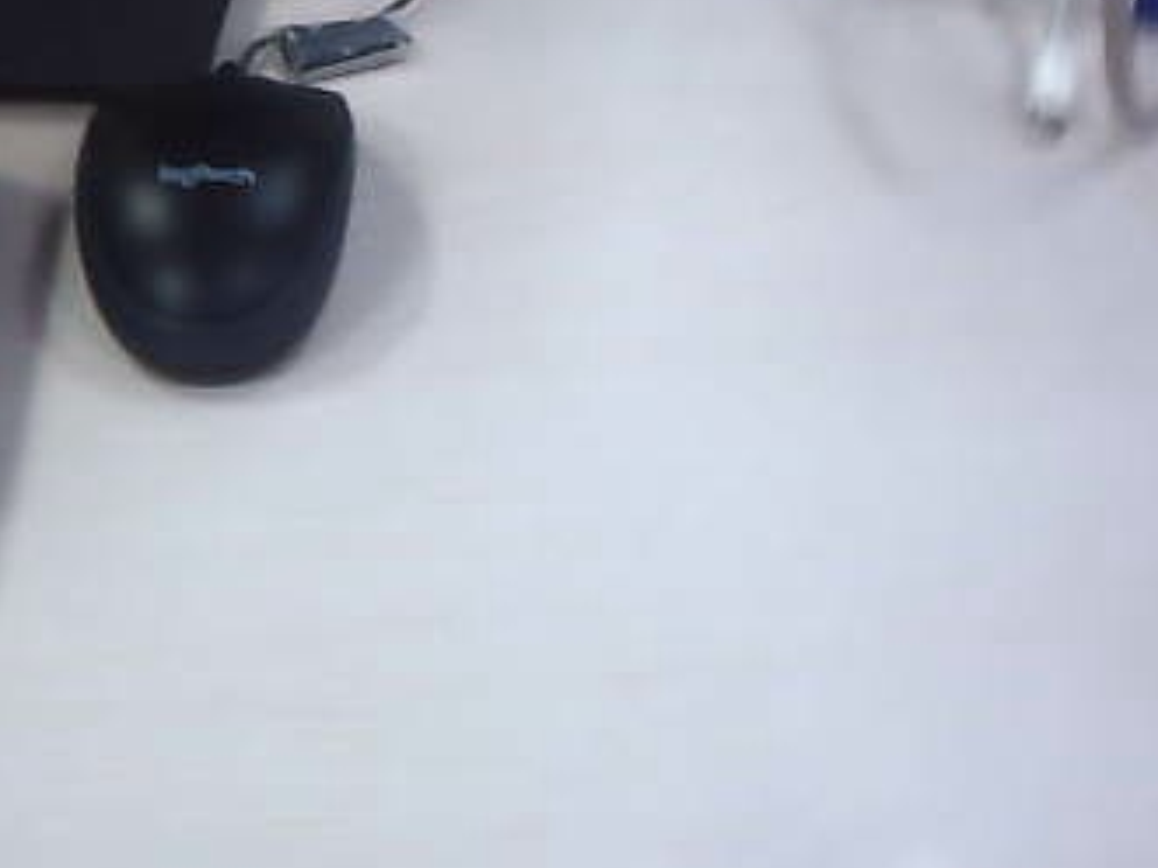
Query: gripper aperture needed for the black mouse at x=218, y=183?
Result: 5.5 cm.
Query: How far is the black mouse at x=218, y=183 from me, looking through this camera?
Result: 32.7 cm.
